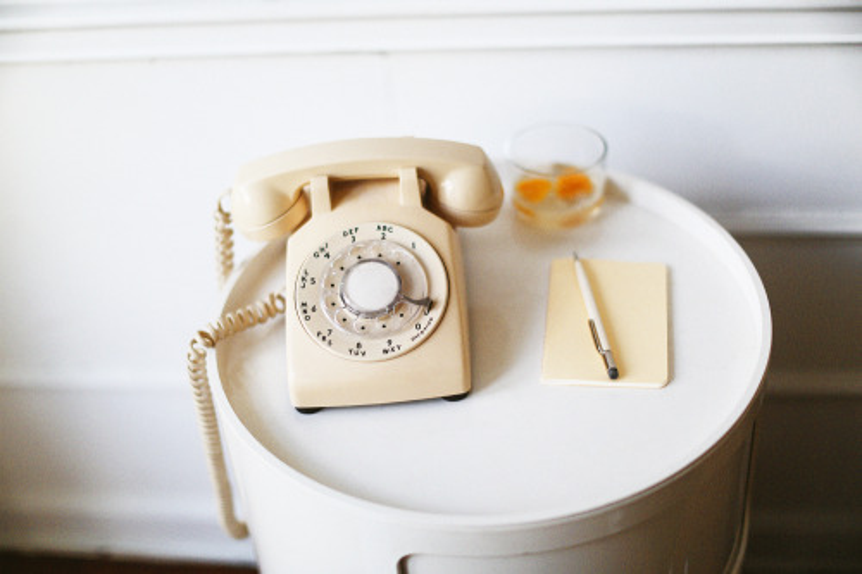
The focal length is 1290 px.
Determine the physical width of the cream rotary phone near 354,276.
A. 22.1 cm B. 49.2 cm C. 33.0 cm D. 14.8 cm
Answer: A. 22.1 cm
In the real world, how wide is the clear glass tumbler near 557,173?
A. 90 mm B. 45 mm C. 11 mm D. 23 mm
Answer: A. 90 mm
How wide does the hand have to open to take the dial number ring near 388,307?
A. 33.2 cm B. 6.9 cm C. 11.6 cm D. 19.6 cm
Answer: C. 11.6 cm
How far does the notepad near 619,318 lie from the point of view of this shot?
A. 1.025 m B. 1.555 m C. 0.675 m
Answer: A. 1.025 m
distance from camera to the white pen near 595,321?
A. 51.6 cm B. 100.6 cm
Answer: B. 100.6 cm
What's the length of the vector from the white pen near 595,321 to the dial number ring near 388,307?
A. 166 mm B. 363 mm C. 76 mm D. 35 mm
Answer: A. 166 mm
